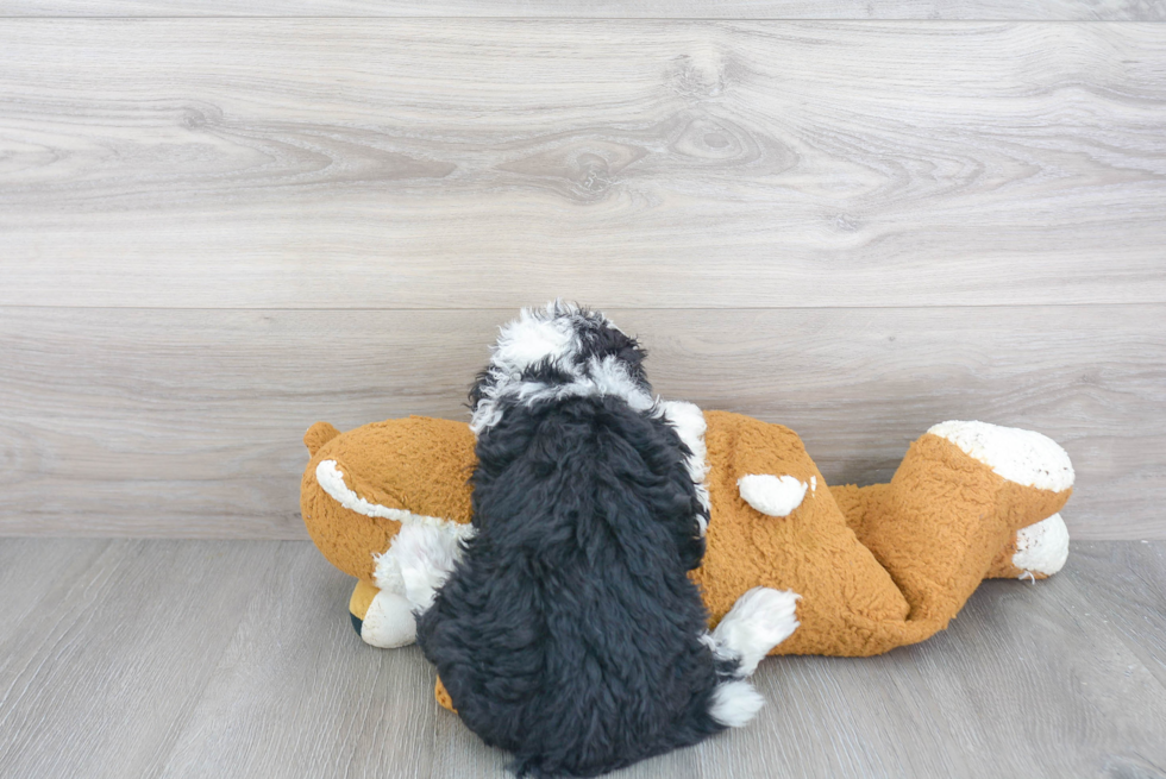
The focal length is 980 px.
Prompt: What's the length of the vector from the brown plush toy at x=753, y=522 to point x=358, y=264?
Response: Estimated: 328 mm.

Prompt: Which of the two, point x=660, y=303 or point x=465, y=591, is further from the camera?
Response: Point x=660, y=303 is further.

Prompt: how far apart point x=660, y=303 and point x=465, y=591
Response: 262 mm

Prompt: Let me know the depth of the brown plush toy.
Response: I'd say 624 mm.

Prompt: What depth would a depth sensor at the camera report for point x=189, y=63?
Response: The camera is 675 mm from point x=189, y=63.

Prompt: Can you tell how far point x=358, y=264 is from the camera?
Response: Roughly 699 mm from the viewpoint.

